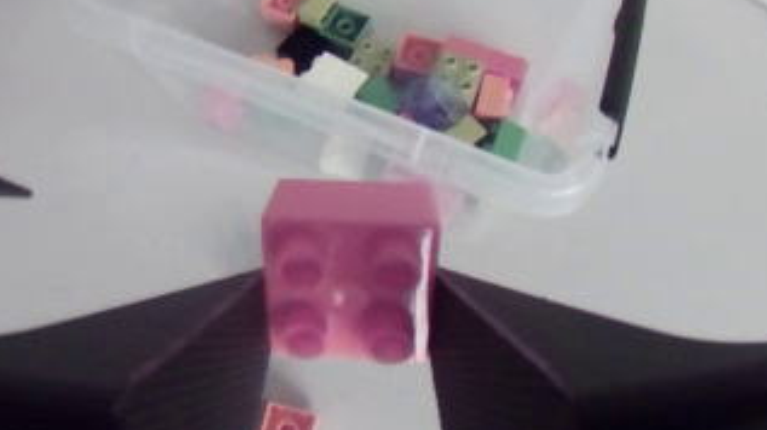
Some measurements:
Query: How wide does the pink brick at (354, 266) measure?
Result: About 3.0 centimetres
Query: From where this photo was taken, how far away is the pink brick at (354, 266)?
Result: About 9.4 centimetres
